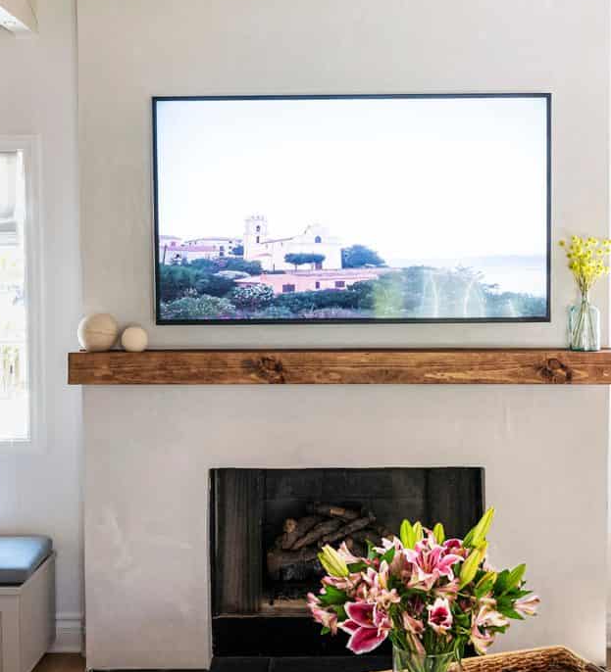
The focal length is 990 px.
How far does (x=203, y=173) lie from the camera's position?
3.53 m

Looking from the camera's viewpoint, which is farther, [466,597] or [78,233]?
[78,233]

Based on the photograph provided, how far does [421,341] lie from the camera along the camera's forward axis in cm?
353

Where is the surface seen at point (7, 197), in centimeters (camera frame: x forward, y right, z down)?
(381, -114, -53)

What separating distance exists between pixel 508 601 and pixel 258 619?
1931mm

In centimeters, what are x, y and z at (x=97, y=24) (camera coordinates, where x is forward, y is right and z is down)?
(353, -74, -111)

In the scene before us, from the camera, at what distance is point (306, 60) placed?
352 cm

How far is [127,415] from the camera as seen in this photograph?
3.57 m

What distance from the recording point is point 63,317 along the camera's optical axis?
3.81 metres

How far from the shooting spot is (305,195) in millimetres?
3514

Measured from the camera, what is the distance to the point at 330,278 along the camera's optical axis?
3518 millimetres

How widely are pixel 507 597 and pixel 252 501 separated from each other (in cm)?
193

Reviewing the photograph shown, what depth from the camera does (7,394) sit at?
154 inches

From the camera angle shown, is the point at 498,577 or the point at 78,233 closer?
the point at 498,577

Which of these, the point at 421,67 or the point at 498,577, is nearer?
the point at 498,577

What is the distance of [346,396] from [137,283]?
0.86m

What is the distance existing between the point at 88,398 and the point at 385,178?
52.2 inches

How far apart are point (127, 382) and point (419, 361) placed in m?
1.01

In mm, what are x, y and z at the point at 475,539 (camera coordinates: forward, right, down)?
(1964, 340, 407)

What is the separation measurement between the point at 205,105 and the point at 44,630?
2035 mm

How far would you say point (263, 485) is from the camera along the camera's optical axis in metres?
3.83
